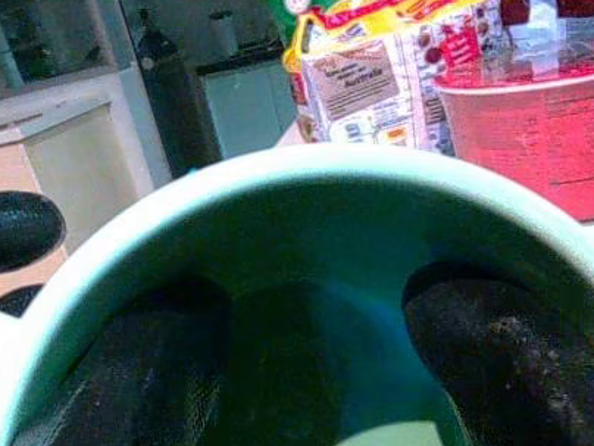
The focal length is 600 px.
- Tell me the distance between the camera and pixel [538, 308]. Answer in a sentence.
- I'd say 0.079 m.
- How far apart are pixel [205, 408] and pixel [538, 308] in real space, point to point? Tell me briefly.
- About 0.048 m apart.
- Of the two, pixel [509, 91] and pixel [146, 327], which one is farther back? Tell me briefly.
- Probably pixel [509, 91].
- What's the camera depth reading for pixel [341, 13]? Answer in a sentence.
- I'd estimate 0.439 m.
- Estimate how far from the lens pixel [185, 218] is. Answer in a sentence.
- It's roughly 0.076 m from the lens.
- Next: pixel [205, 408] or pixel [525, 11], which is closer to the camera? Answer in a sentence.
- Pixel [205, 408] is nearer the lens.
